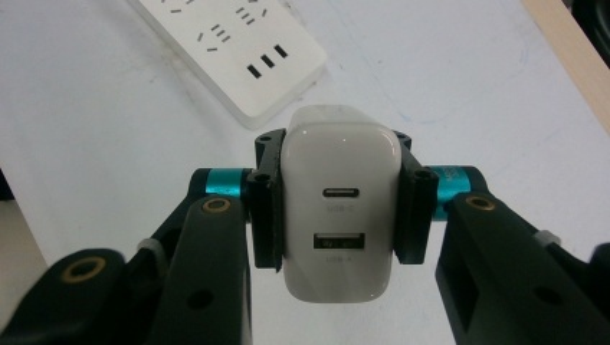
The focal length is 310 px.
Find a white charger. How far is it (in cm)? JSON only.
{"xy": [340, 209], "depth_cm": 9.4}
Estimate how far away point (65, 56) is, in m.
0.248
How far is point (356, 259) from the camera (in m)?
0.098
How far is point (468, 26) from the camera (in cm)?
32.4
